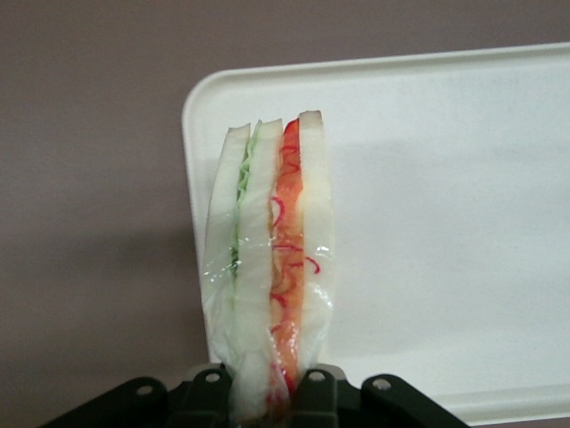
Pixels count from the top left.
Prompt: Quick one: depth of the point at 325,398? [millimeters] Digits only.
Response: 104

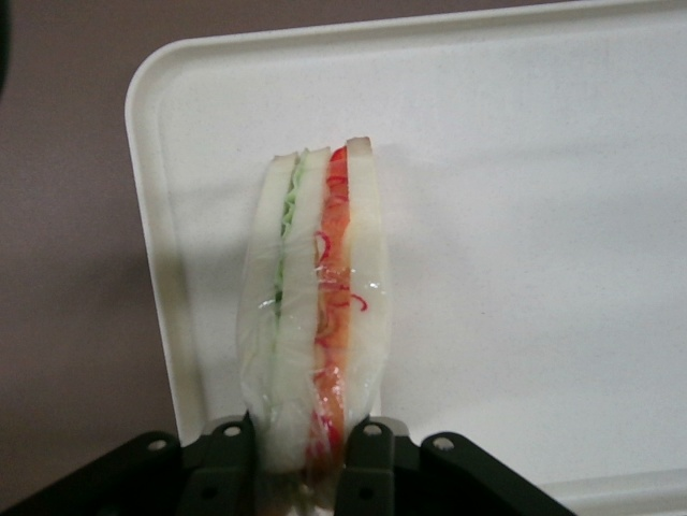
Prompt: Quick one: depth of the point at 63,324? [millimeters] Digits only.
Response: 216

